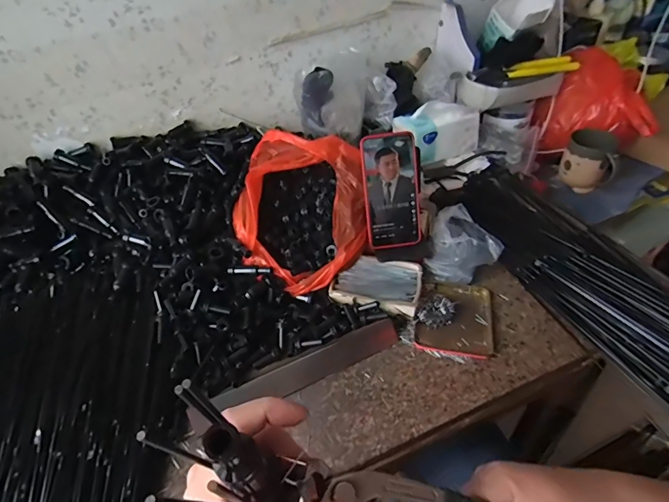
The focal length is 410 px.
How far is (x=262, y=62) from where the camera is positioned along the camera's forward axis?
79.0cm

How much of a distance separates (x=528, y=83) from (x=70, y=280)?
35.04 inches

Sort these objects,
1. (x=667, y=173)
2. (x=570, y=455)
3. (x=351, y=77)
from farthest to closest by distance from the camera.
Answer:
(x=570, y=455), (x=667, y=173), (x=351, y=77)

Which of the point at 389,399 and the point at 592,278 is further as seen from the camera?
the point at 592,278

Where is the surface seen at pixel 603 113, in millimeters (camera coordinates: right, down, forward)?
(523, -269, 834)

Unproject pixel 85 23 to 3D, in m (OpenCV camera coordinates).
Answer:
(-0.399, -0.363, 0.627)

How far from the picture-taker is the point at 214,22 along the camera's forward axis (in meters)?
0.710

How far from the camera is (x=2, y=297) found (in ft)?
1.852

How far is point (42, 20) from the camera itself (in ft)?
1.974

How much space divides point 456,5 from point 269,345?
2.535 feet

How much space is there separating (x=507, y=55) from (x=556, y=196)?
318mm

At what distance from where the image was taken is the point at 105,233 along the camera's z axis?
2.178 ft

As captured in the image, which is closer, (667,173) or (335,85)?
(335,85)

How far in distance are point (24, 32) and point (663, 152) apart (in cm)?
119.5

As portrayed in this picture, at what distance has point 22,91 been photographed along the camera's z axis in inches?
25.51

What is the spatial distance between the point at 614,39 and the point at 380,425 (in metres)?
1.118

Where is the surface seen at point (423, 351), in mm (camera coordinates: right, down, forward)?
(118, 136, 558)

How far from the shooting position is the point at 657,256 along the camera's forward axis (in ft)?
3.970

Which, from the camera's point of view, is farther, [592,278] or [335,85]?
[335,85]

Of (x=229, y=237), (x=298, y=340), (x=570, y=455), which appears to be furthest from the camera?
(x=570, y=455)

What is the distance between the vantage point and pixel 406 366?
1.783 ft

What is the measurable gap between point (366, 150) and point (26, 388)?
1.751ft

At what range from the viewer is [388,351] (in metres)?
0.560
